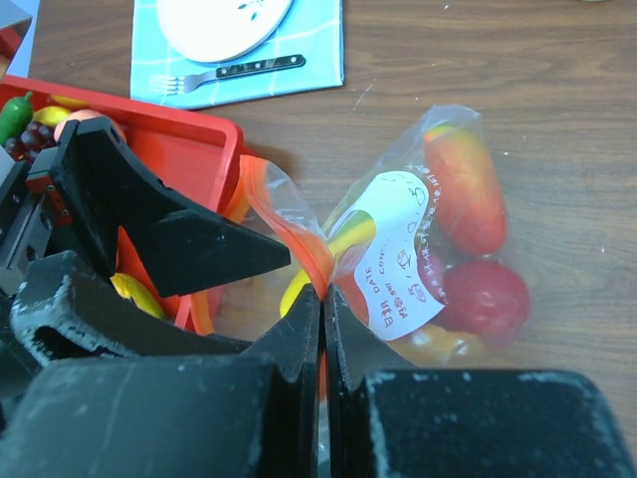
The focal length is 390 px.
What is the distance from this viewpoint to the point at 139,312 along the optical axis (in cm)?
10.9

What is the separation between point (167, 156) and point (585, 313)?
1.644ft

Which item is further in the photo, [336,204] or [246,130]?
[246,130]

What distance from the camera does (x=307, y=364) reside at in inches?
2.99

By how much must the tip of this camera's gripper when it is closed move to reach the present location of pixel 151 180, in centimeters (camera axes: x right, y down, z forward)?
(-8.2, -4.9, 3.6)

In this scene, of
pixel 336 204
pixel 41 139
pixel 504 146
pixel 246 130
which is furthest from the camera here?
pixel 41 139

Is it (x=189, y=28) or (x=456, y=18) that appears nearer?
(x=456, y=18)

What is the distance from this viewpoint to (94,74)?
0.575m

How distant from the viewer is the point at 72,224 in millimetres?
147

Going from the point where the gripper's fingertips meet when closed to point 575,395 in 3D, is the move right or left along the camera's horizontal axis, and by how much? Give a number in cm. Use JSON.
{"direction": "right", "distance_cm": 2.2}

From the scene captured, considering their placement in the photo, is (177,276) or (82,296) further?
(177,276)

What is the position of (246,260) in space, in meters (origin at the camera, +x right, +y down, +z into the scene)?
(-0.045, 0.009, 0.222)

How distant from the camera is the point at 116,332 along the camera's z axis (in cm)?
9.6

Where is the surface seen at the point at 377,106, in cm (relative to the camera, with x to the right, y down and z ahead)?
(5.5, -14.9, 41.9)

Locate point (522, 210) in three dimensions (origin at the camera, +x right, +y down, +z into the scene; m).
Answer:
(0.183, -0.032, 0.365)

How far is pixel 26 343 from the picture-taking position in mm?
85

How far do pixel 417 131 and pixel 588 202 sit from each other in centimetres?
16.8

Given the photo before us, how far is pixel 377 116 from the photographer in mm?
419

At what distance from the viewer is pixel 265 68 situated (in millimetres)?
459

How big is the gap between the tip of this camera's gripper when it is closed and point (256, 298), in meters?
0.322

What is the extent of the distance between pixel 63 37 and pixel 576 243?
2.489 ft

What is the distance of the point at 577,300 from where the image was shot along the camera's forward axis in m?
0.345

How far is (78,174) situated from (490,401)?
0.574ft

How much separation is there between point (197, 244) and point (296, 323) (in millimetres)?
123

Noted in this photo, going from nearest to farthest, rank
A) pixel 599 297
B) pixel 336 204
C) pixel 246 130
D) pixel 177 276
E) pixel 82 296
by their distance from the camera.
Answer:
1. pixel 82 296
2. pixel 177 276
3. pixel 599 297
4. pixel 336 204
5. pixel 246 130

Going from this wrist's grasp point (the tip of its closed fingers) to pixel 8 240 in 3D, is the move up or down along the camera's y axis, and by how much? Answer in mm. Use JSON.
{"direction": "up", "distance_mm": 19}

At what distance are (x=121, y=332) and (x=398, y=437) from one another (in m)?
0.089
